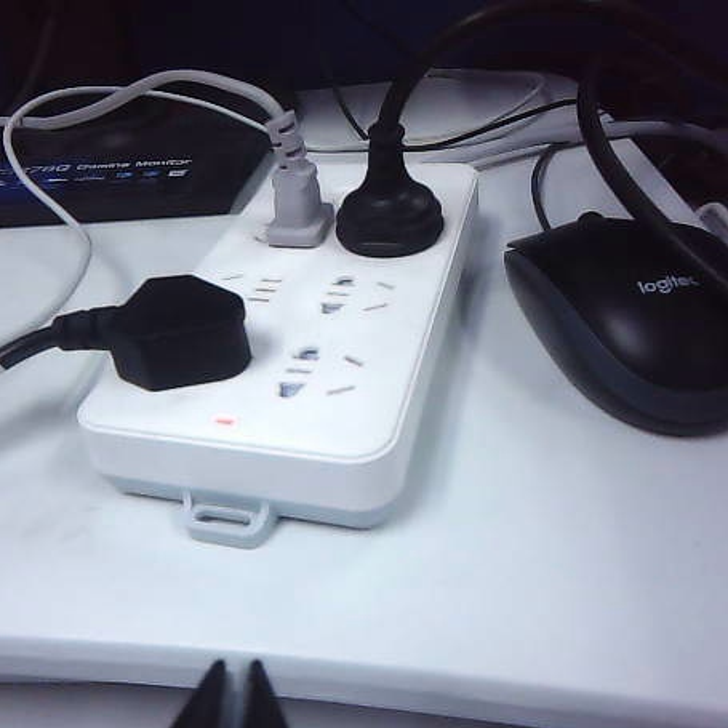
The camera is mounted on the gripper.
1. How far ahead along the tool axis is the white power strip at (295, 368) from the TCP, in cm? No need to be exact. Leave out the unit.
12
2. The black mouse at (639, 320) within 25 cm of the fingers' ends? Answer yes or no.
yes
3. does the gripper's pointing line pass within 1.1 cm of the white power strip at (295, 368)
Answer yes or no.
no
